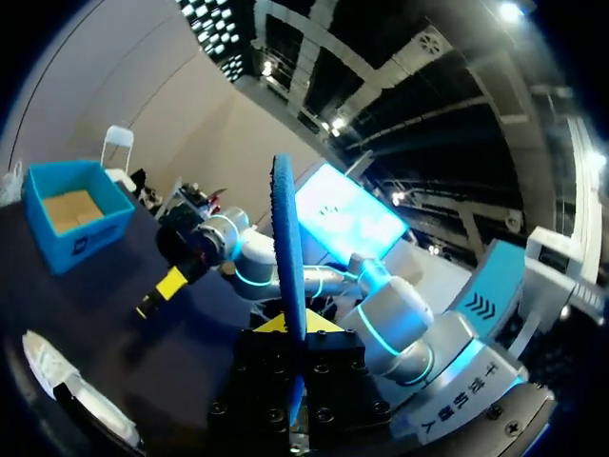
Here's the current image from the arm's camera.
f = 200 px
<question>How far is the point at (253,81) from me, looking through this camera? Roughly is fine.</question>
<answer>I'd estimate 6.2 metres.</answer>
<question>Depth to the point at (233,88), please. Roughly is fine.</question>
<answer>I'd estimate 2.0 metres.</answer>
<question>Please estimate how far the point at (253,81) lies from the point at (332,86). Roughly is fine.</question>
<answer>About 3.4 metres.</answer>
<question>I'm checking: the point at (341,164) further than 5 metres from the camera?</question>
<answer>Yes</answer>
<question>For this image, is the camera closer to the point at (212,179) or not, when compared with the point at (428,142)?</question>
<answer>Yes</answer>
